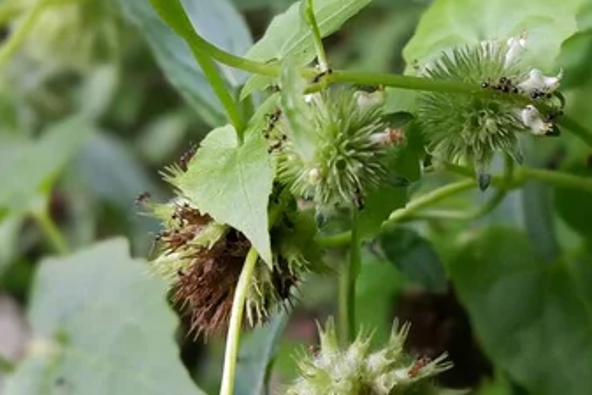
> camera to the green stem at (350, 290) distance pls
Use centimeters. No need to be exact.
18
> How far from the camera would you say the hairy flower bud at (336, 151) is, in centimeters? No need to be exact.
17
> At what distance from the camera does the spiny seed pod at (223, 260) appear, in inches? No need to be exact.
7
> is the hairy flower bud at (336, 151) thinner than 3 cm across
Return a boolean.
True
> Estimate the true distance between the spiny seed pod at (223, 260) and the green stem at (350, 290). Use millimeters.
17
